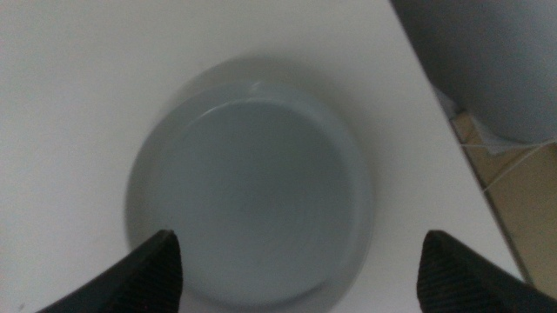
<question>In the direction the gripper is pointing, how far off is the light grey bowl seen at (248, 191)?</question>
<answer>17.0 cm</answer>
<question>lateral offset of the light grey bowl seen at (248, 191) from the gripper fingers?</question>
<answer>2.9 cm to the left</answer>
